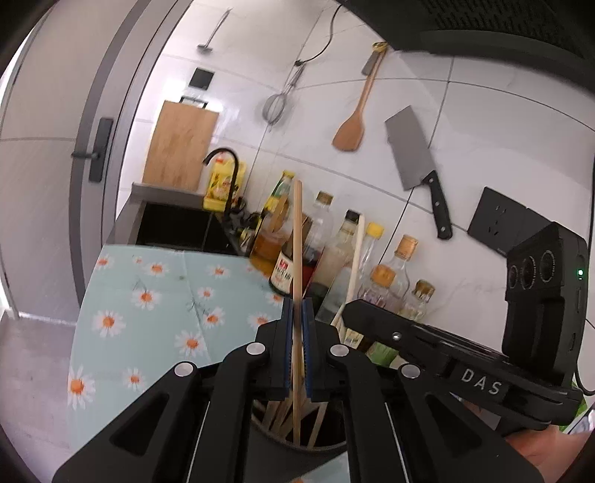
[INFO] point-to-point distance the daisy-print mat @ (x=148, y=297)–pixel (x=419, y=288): 467 mm
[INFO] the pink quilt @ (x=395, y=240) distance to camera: Can't see any pink quilt
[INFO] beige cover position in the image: Beige cover not visible
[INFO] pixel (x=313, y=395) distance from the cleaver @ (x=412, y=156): 449 mm
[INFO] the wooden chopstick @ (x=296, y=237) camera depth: 138 mm
